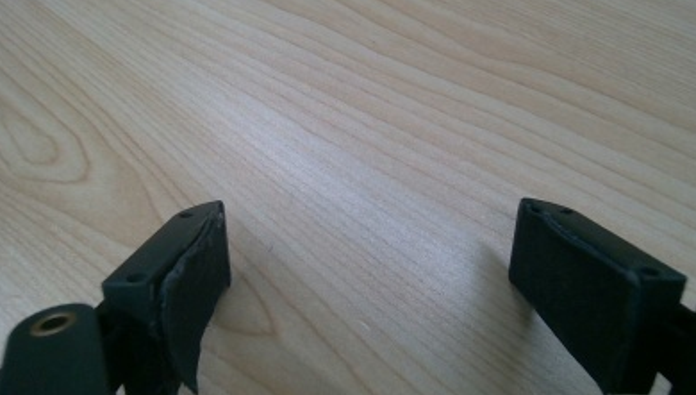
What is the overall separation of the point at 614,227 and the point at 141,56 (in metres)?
0.170

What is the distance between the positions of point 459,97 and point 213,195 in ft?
0.293

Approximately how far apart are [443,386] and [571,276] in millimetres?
42

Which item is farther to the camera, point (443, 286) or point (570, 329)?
point (443, 286)

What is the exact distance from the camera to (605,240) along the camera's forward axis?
7.0 cm

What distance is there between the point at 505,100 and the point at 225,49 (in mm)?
104

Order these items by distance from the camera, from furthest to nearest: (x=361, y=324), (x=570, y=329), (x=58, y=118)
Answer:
(x=58, y=118) > (x=361, y=324) > (x=570, y=329)

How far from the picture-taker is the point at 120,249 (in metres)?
0.107

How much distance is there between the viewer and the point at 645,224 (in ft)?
0.380

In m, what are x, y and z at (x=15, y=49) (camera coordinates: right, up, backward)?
(-0.126, 0.056, -0.143)

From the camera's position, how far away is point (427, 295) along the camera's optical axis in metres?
0.104

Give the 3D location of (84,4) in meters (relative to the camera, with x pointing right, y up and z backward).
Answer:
(-0.109, 0.080, -0.157)

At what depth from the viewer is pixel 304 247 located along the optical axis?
10.9 centimetres

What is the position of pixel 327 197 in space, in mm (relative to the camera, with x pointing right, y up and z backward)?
(-6, 0, -117)

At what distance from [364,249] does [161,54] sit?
107 millimetres

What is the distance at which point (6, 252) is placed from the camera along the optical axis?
10.5cm

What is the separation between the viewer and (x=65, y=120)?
0.416 ft

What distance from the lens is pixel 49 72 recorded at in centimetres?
13.7

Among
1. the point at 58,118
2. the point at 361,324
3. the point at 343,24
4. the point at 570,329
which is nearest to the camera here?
the point at 570,329

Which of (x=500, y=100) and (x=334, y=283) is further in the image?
(x=500, y=100)

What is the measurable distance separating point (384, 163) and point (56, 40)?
0.136 metres

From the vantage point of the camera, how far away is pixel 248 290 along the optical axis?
103mm
